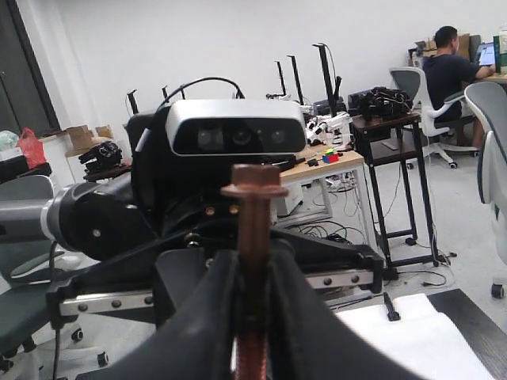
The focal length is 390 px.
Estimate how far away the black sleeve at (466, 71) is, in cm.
326.2
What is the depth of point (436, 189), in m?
3.172
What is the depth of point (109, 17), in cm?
479.8
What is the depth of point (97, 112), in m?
5.133
